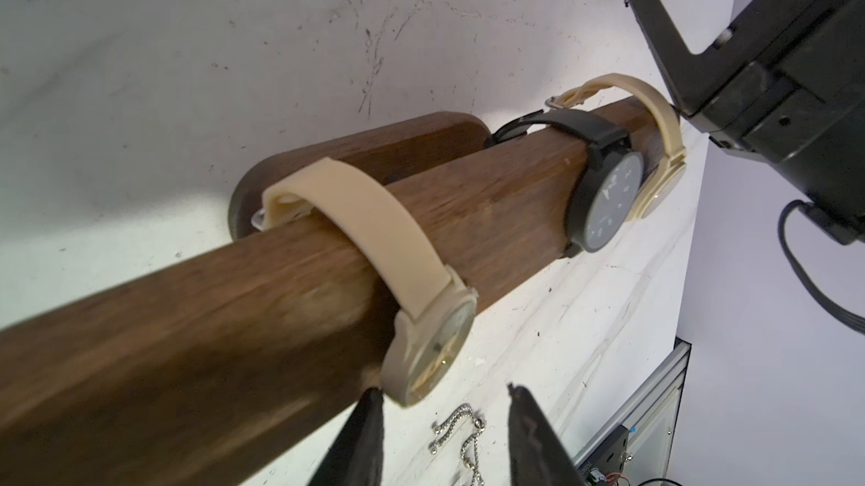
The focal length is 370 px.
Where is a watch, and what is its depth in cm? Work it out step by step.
Pixel: (332, 185)
Edge pixels: (301, 169), (449, 367)
Apparent size = √((449 - 301)² + (367 - 169)²) = 247 px
Actual size ≈ 6.2 cm
Depth = focal length × actual size / apparent size = 370 × 6.2 / 247 = 9.3 cm
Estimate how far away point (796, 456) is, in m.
0.52
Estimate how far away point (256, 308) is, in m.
0.07
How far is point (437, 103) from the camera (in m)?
0.19
